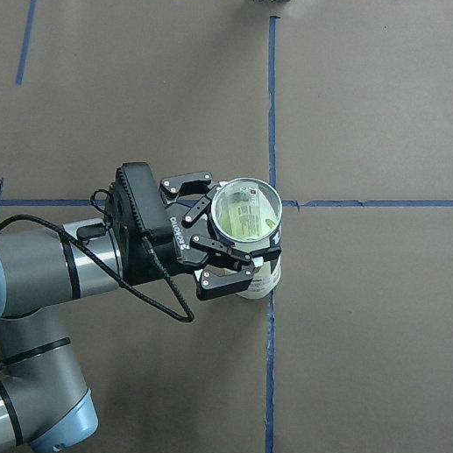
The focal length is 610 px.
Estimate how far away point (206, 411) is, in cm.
79.3
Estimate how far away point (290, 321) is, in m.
0.832
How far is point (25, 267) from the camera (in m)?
0.556
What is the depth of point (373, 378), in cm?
80.8
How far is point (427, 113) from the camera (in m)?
0.955
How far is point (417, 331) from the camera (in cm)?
82.8
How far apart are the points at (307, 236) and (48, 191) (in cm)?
38.4
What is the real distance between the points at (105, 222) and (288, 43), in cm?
56.0
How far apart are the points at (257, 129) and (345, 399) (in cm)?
43.1
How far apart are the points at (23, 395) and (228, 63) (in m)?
0.611
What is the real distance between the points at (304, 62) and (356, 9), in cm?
14.3
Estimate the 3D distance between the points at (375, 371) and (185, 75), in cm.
55.1
